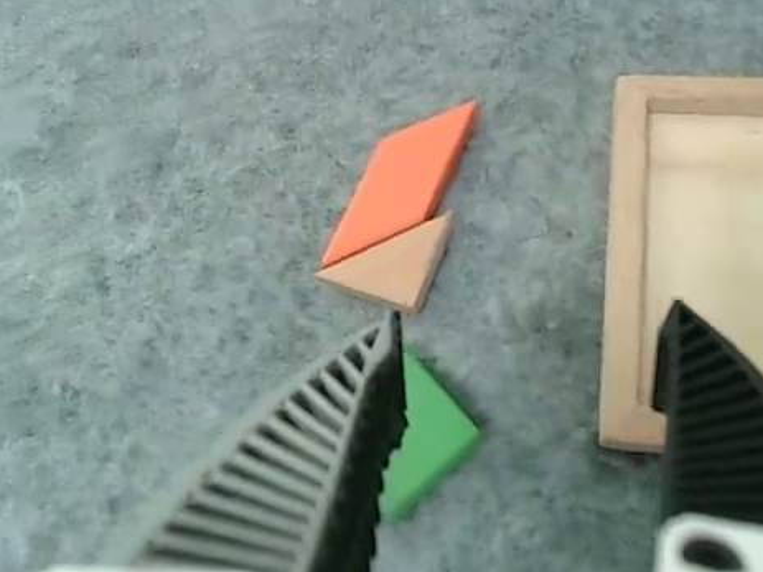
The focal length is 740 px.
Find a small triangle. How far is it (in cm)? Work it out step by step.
Location: (393, 269)
Edge pixels: (383, 242), (415, 313)
Apparent span = sqrt((415 - 383)^2 + (313 - 242)^2) = 78 px
Actual span ≈ 2.4 cm
Depth = focal length * actual span / apparent span = 740 * 2.4 / 78 = 22.8 cm
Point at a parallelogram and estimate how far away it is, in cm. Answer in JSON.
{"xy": [402, 178], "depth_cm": 23.0}
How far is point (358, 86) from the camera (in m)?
0.256
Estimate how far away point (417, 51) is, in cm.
26.3
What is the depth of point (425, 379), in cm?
20.3
